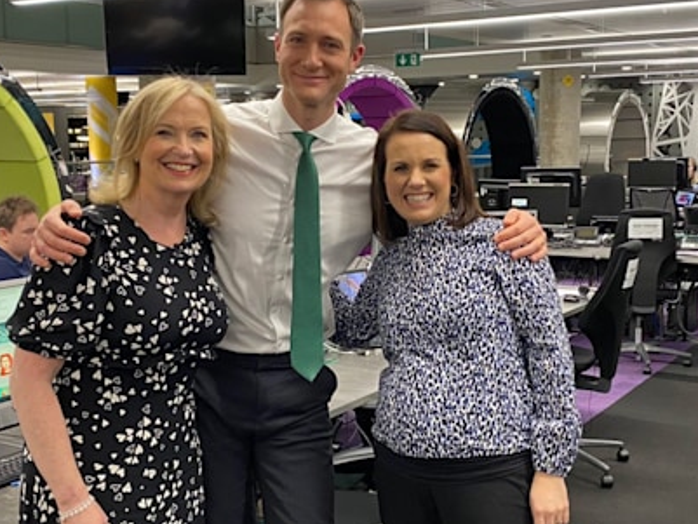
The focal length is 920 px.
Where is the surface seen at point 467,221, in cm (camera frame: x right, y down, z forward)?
(26, -9, 204)

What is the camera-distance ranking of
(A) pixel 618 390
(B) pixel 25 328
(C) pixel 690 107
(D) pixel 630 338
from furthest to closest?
(C) pixel 690 107, (D) pixel 630 338, (A) pixel 618 390, (B) pixel 25 328

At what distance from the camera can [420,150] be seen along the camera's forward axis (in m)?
2.00

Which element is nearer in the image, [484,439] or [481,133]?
[484,439]

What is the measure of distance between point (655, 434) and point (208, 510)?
13.5 feet

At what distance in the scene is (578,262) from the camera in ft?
26.9

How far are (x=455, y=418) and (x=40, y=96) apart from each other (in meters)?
20.8

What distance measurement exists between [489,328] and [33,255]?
0.93 meters

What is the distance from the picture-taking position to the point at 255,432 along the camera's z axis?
1.99m

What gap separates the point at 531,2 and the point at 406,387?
10.7 metres

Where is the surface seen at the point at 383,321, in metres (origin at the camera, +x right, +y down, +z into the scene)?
(0.08, 0.13, 2.07)

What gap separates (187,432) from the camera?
6.30ft

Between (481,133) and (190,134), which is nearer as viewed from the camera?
(190,134)

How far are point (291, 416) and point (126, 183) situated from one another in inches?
24.2

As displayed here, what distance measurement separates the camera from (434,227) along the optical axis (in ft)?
6.71

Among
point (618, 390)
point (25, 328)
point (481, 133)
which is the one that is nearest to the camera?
point (25, 328)

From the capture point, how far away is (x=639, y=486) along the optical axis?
4.69 m

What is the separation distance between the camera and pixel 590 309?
4.78 metres

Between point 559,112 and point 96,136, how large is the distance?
8252mm

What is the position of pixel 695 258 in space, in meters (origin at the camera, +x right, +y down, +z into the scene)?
(2.72, -0.03, 7.40)

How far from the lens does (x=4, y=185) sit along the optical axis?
487cm

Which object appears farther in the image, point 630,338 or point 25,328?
point 630,338

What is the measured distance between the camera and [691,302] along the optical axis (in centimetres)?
835
